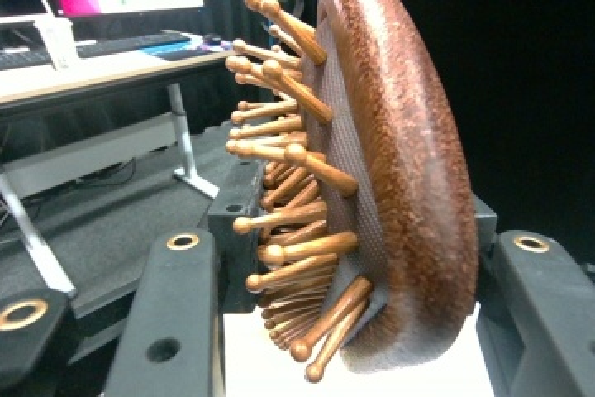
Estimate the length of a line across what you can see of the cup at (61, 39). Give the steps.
True size ≈ 8.1 cm
Edges: (46, 46), (73, 34)
Size in pixels = √((73 − 46)² + (46 − 34)²) = 30 px
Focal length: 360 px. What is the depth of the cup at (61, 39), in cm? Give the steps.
Depth = focal length × true size / size in pixels = 360 × 8.1 / 30 = 97.2 cm
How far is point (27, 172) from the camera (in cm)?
137.4
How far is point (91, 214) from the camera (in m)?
1.701
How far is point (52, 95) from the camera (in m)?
0.877
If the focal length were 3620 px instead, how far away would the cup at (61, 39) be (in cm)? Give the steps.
Depth = focal length × true size / size in pixels = 3620 × 8.1 / 30 = 977.4 cm
